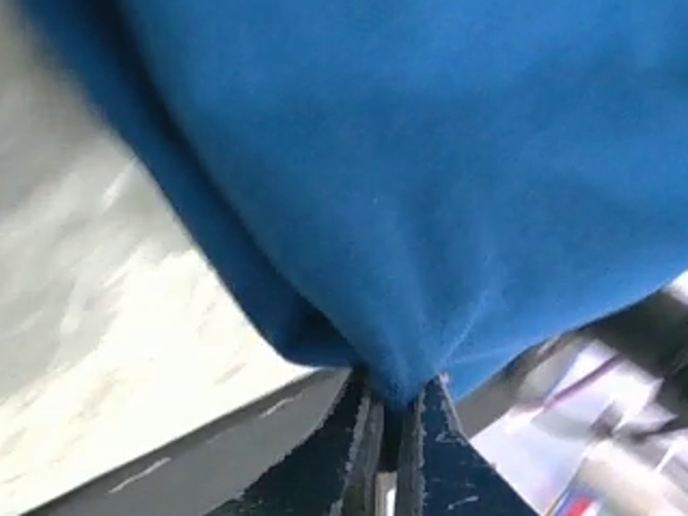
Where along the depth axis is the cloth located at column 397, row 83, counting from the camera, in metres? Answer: About 0.220 m.
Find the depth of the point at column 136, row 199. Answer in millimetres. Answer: About 203 mm.
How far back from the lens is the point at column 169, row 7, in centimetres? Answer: About 16.7 cm.
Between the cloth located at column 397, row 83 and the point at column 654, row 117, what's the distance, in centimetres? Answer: About 9.0 cm.
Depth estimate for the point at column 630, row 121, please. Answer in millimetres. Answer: About 251 mm.
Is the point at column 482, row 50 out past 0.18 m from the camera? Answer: Yep.
